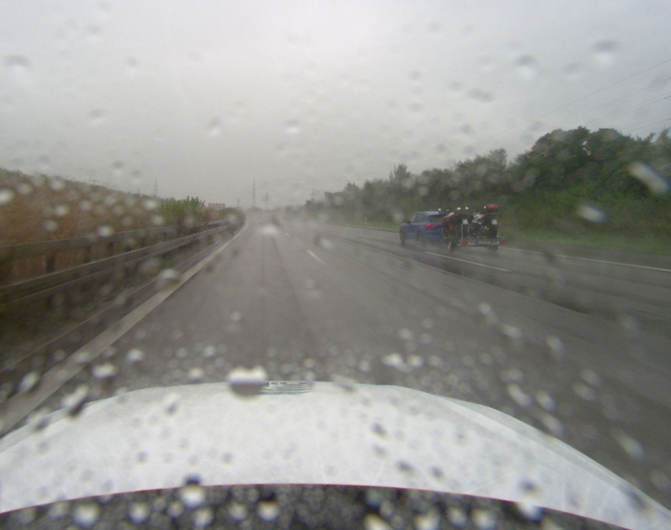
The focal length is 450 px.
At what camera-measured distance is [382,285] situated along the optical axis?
9.67 metres

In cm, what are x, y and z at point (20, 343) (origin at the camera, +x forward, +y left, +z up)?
(458, 350, -88)

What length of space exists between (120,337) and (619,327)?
21.3 ft

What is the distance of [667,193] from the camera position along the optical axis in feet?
76.9

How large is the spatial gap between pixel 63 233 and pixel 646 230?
79.2ft

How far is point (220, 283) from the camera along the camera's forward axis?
393 inches

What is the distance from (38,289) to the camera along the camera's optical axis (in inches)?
212

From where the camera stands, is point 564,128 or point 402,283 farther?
point 564,128

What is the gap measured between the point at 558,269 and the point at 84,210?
37.4 feet

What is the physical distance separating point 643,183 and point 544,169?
8.37 m

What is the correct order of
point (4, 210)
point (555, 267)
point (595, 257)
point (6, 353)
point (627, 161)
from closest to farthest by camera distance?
point (6, 353) → point (4, 210) → point (555, 267) → point (595, 257) → point (627, 161)

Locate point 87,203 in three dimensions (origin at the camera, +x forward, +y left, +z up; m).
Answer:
(7.36, 4.47, 1.06)

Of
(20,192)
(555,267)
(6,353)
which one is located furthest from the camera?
(555,267)

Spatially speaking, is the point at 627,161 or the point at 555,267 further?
the point at 627,161

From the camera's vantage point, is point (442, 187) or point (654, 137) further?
point (442, 187)

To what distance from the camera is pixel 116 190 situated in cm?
938

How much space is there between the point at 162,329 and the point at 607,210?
26010 millimetres

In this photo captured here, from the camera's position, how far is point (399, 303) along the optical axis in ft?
25.6

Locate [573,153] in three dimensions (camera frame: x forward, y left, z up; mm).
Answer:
(32059, -15355, 7478)

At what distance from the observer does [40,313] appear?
5.17m

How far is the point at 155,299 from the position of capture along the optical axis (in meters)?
7.86

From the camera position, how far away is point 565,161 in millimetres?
32286

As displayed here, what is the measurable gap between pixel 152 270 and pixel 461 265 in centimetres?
1054
